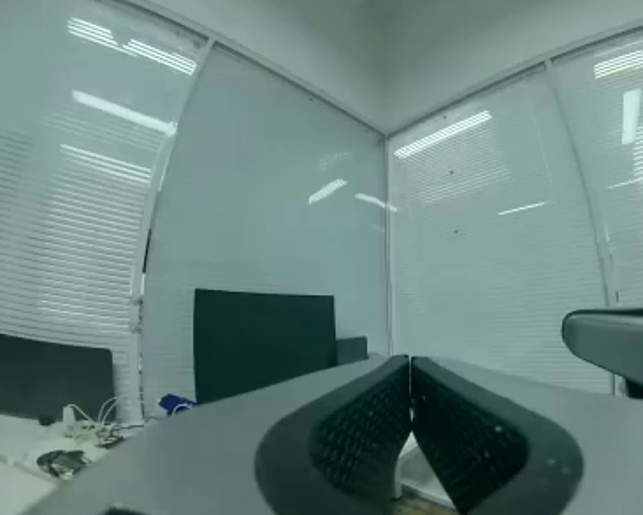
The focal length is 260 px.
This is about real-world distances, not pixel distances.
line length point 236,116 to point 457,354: 159 centimetres.
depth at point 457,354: 120 centimetres.
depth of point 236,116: 120 centimetres.
